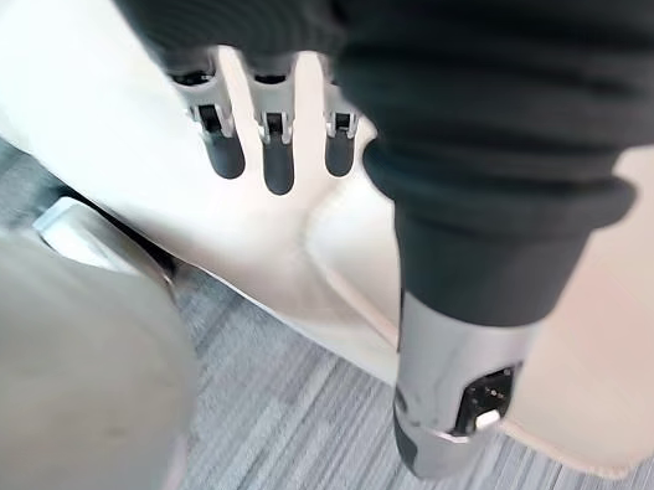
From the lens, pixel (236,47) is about 3 inches away.
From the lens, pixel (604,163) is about 2 inches away.
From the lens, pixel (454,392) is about 3 inches away.
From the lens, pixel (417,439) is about 3 inches away.
